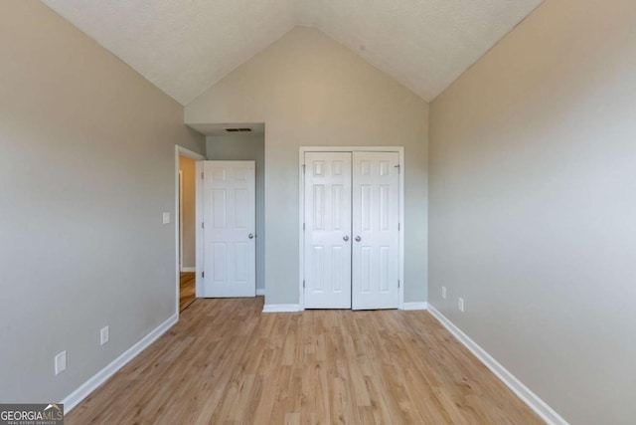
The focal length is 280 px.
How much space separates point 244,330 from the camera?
2.95 m

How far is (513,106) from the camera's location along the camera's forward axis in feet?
6.58

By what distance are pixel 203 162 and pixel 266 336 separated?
2509 millimetres

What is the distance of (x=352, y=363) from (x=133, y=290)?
2.03 metres

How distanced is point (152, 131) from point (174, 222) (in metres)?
1.02

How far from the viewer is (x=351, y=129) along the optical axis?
3.43 meters

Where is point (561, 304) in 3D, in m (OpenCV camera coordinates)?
(1.43, 0.53, 1.62)

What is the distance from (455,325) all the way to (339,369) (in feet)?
4.50

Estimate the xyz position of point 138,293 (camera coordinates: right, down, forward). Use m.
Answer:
(-1.66, 0.74, 2.57)

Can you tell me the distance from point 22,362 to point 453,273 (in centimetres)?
334

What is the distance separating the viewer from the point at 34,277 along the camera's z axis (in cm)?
161

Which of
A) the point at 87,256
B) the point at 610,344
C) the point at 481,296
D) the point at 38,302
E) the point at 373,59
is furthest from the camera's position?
the point at 373,59

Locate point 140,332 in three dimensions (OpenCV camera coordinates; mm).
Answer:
(-1654, 1121, 2586)

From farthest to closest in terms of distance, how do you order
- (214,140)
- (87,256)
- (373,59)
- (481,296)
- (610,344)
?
(214,140) → (373,59) → (481,296) → (87,256) → (610,344)

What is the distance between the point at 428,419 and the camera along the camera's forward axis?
1729mm

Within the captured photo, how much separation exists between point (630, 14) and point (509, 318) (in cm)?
186

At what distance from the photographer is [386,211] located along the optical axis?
3.50 meters

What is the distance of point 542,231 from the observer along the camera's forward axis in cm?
175

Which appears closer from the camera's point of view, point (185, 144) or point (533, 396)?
point (533, 396)

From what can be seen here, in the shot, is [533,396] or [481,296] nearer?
[533,396]

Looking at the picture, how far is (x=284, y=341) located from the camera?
2717 millimetres

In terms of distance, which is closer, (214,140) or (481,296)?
(481,296)

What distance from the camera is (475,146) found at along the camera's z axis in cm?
250
